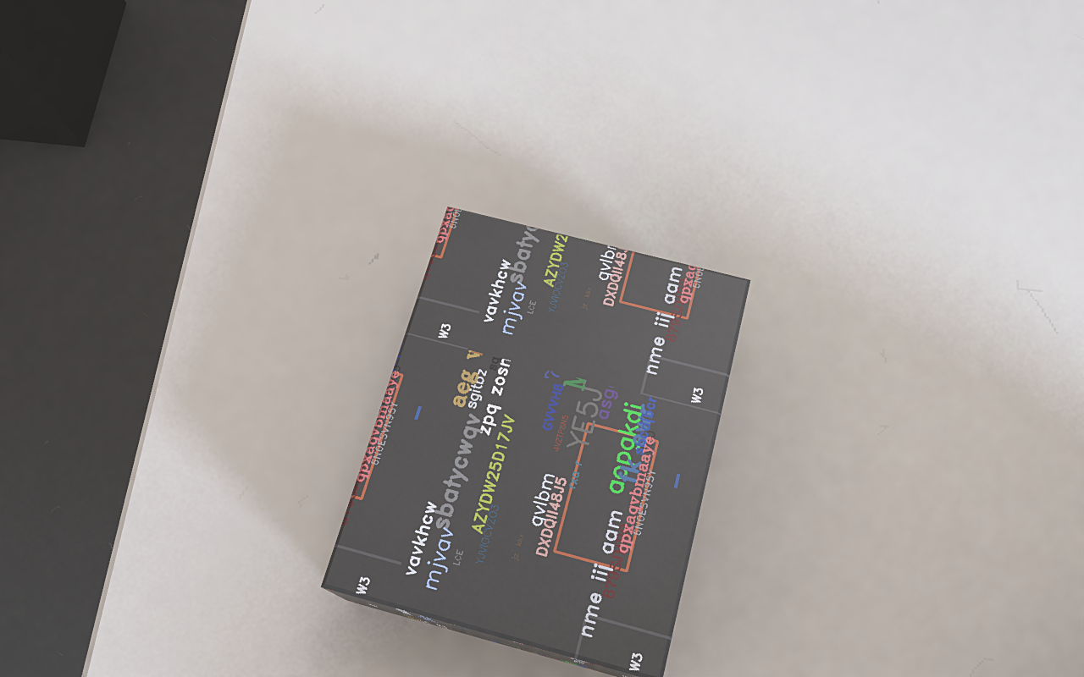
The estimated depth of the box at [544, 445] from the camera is twenty-one centimetres.
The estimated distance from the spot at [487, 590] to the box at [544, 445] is three centimetres.
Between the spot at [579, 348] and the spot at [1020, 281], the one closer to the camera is the spot at [579, 348].
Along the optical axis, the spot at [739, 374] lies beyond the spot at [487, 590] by five centimetres.
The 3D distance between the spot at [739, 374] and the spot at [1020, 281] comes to seven centimetres.
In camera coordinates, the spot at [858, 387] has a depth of twenty-four centimetres.
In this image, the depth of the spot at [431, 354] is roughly twenty-one centimetres.
